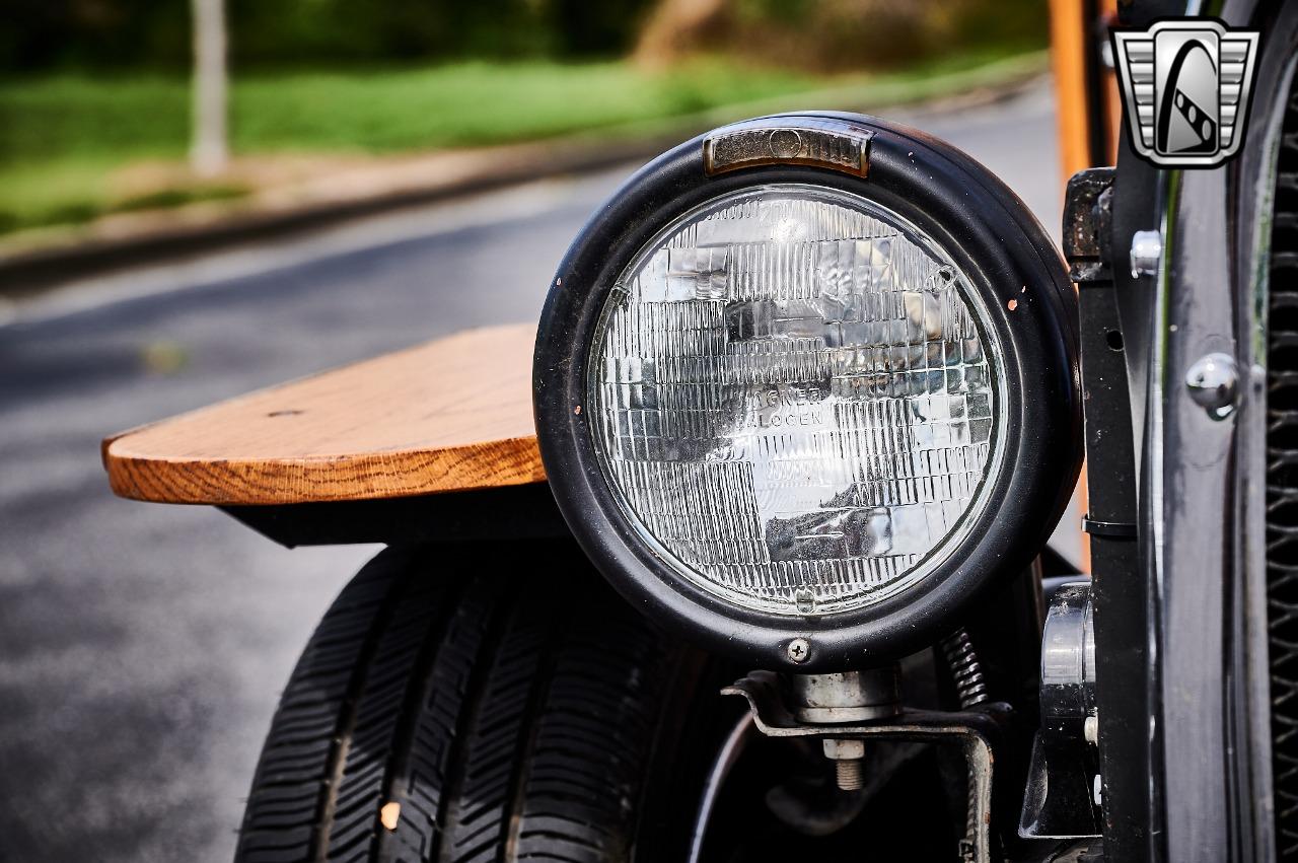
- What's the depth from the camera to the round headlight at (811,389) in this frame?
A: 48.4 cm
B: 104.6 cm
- B
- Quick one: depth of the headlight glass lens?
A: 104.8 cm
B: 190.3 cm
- A
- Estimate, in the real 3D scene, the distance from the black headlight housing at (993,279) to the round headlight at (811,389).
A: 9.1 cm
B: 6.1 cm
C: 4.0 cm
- A
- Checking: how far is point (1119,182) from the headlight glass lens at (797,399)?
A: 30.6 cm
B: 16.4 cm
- B
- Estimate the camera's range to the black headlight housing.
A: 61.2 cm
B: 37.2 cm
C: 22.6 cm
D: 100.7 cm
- D
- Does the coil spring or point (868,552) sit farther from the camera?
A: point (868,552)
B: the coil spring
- B
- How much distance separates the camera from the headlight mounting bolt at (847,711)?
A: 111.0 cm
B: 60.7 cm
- A
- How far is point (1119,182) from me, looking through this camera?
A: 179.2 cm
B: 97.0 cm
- B
